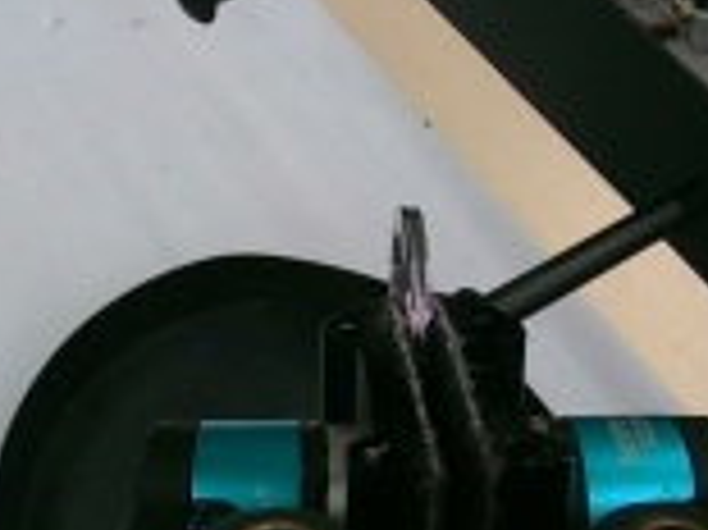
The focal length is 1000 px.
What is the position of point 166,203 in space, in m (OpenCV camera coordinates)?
(-0.066, -0.021, 0.349)

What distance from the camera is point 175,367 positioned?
0.31 m

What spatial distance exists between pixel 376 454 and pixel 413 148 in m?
0.29

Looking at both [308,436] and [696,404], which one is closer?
[308,436]

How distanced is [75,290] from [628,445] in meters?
0.27

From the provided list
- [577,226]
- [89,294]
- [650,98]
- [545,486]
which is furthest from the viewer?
[577,226]

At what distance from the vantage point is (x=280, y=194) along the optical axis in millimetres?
354

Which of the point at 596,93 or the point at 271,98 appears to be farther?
the point at 271,98

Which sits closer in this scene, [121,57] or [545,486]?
[545,486]

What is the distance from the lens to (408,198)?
35.6 cm

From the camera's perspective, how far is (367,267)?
340 millimetres

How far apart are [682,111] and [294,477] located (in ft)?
0.26

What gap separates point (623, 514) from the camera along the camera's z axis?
0.235 ft

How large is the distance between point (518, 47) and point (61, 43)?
0.899 ft

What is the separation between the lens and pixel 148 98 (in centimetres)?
37.4

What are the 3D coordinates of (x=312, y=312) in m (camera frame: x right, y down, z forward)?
(-0.013, 0.016, 0.319)

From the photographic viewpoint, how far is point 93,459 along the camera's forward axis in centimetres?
29.6

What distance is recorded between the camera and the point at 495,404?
8.8 centimetres

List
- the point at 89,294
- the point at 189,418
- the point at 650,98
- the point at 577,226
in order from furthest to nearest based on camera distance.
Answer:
the point at 577,226
the point at 89,294
the point at 189,418
the point at 650,98

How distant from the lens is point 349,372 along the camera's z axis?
0.359 ft

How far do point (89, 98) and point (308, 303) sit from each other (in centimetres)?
12.5

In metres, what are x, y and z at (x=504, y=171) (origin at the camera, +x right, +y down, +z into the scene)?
(0.054, -0.033, 0.367)

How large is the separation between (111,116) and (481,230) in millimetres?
141
